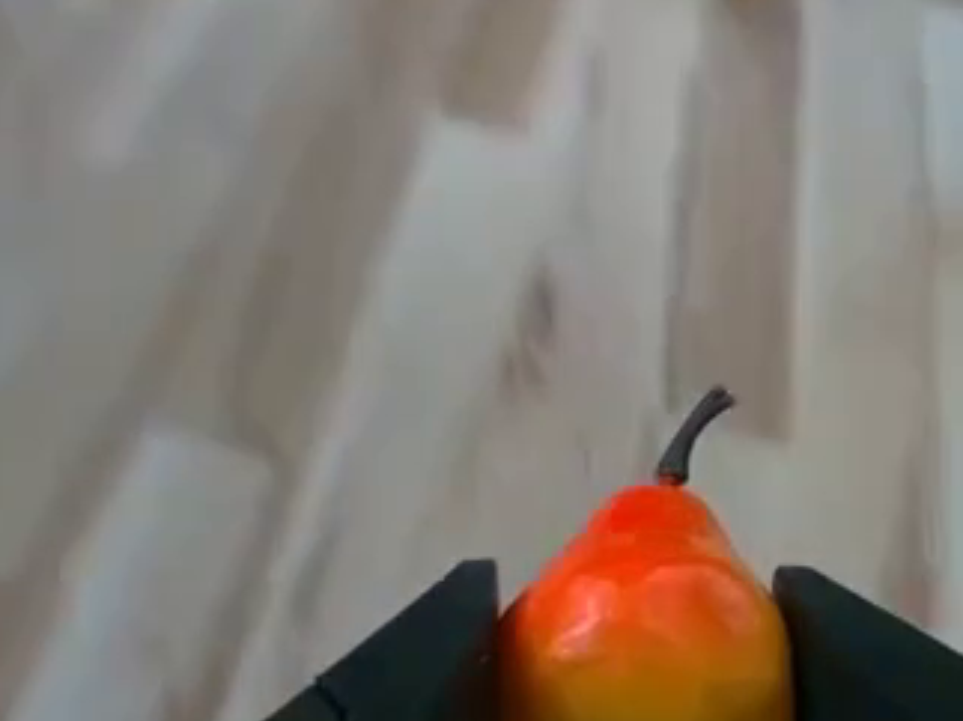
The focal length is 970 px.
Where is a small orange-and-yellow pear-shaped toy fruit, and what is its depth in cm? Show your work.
Position in the image: (648, 653)
Opposite edges: (499, 651), (763, 589)
Size in pixels = sqrt((763 - 499)^2 + (651 - 589)^2) = 271 px
True size ≈ 2.6 cm
Depth = focal length * true size / size in pixels = 970 * 2.6 / 271 = 9.3 cm
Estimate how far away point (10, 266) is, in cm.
27.3
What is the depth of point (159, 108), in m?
0.314
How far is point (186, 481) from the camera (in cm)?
25.0
